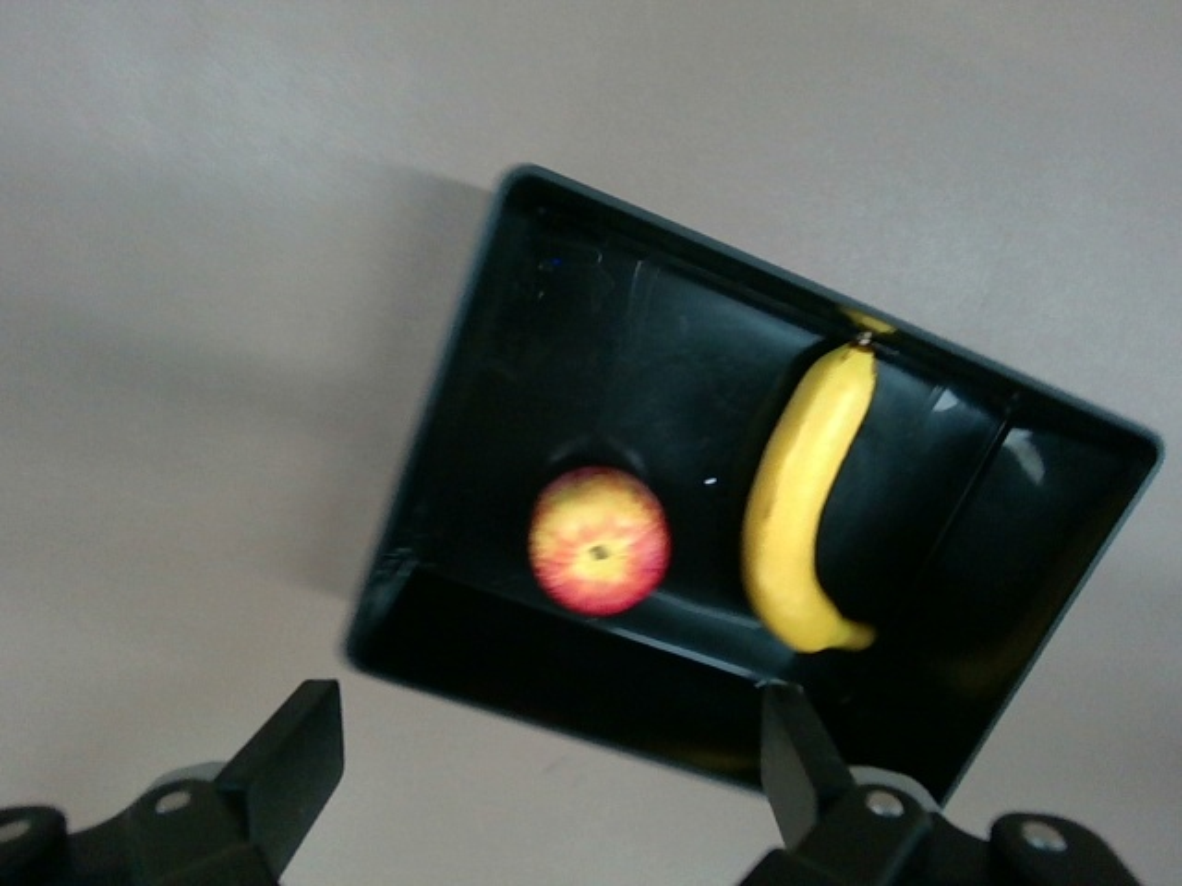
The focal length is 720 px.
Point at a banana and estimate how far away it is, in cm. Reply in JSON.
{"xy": [809, 442], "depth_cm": 37.9}
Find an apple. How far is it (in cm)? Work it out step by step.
Position in the image: (601, 545)
Edge pixels: (599, 467), (599, 615)
Size in the image = 615 - 467 = 148 px
Physical size ≈ 7.7 cm
Distance = focal length * physical size / size in the image = 720 * 7.7 / 148 = 37.5 cm
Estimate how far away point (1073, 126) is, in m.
0.38
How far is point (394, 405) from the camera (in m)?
0.41
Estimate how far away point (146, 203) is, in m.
0.37
